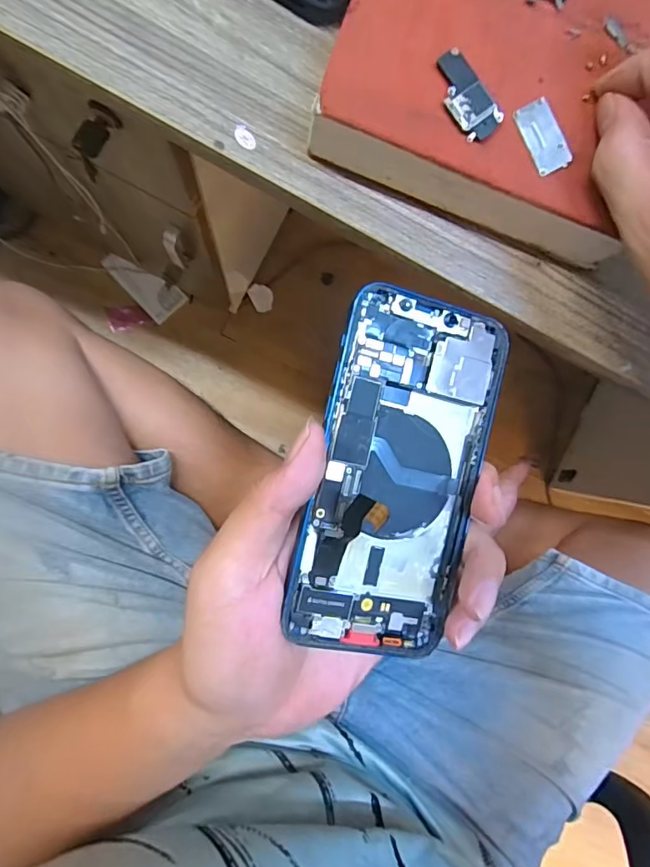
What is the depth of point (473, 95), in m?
0.219
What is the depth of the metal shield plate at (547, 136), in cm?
22.6
